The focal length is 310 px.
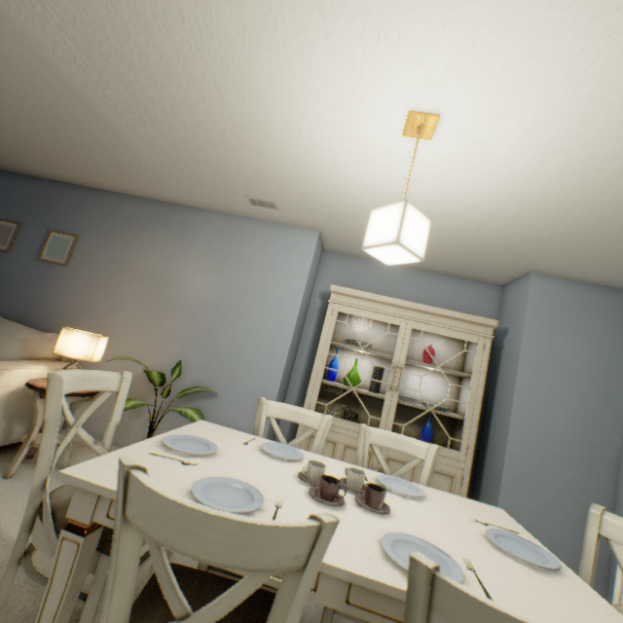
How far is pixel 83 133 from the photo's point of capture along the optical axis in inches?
93.3

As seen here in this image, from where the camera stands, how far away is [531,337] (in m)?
2.67

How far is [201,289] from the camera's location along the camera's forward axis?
306 centimetres

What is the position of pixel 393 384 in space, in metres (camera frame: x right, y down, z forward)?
(0.72, 0.65, 2.73)

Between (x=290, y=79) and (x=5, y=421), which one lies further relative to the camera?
(x=5, y=421)

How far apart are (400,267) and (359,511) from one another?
8.86ft

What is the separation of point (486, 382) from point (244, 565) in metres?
3.18

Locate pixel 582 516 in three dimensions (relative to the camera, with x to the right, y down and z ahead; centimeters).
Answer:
(209, 158, 240)

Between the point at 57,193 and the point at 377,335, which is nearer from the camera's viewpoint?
the point at 377,335

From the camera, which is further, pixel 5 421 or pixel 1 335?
pixel 1 335

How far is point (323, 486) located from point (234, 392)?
1.83 meters

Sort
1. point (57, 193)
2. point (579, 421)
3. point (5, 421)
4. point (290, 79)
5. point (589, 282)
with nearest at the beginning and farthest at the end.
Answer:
point (290, 79) → point (5, 421) → point (579, 421) → point (589, 282) → point (57, 193)

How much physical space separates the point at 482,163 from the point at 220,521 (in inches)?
76.2

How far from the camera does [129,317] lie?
3.08 meters

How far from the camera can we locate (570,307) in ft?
8.81

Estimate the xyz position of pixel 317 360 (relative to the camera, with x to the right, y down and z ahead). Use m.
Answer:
(0.06, 0.45, 2.84)

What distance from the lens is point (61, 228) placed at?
3.35 metres

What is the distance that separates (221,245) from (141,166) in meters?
0.92

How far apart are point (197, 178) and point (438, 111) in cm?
196

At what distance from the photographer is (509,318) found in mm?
2971

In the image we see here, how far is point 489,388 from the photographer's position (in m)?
3.05

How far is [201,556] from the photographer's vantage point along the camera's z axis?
1.86 ft

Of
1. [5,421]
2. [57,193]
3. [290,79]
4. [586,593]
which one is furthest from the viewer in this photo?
[57,193]
